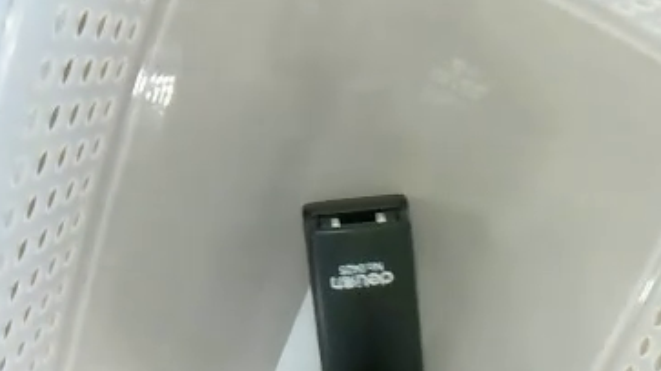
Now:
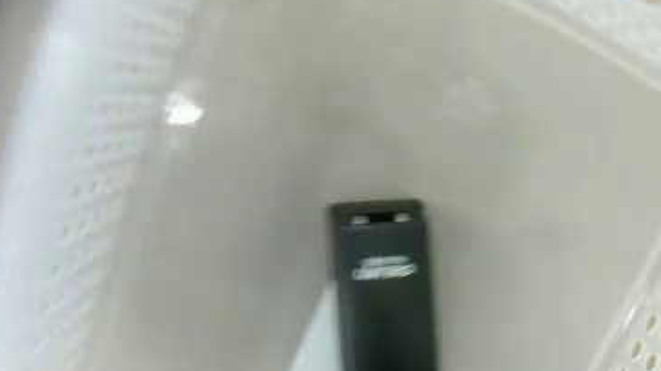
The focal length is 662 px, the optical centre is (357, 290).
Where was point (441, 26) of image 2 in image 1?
[422, 4]
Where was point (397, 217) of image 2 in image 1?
[378, 217]
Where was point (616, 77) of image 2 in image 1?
[615, 53]
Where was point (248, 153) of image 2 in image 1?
[217, 151]
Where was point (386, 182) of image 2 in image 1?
[374, 176]
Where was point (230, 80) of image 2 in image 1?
[193, 73]
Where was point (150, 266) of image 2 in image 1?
[118, 277]
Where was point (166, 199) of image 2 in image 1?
[132, 204]
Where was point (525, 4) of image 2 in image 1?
out of view
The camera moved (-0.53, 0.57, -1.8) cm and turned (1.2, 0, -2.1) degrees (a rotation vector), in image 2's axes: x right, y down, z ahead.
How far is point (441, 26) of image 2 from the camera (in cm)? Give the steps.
Same point in image 1: (422, 4)
Lens distortion: too large to triangulate
Depth: about 20.6 cm
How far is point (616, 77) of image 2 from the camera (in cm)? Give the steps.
Same point in image 1: (615, 53)
Lens distortion: too large to triangulate
Depth: about 21.4 cm
